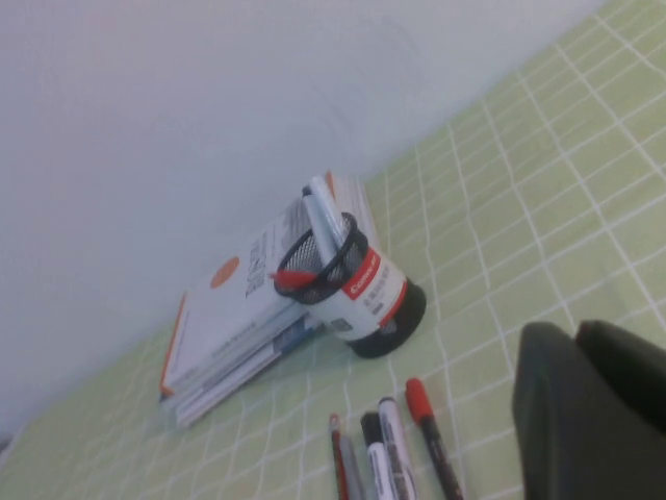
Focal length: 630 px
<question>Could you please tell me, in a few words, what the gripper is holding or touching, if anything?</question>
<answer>Nothing</answer>
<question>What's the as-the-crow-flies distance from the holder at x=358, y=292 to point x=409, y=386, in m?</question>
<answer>0.083 metres.</answer>
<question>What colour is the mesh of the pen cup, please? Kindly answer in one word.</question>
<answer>Black</answer>
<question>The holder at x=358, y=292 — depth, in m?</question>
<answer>0.491 metres.</answer>
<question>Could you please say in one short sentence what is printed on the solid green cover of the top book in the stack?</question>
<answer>The top book's cover is mostly white, not solid green.</answer>
